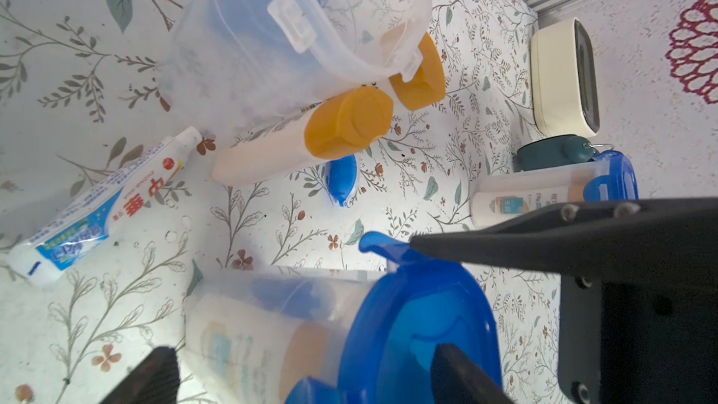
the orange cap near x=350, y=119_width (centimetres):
2.3
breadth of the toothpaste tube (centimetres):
2.4
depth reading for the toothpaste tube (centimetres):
16.6
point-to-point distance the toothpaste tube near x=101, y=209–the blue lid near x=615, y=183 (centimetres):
43.4
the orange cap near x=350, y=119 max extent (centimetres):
4.0
